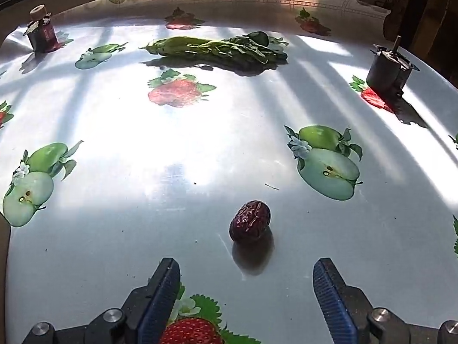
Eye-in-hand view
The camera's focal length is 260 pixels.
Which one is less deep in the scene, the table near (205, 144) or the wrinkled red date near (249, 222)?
The wrinkled red date.
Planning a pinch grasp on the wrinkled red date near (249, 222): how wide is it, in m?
0.022 metres.
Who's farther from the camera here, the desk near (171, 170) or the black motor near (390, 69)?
The black motor.
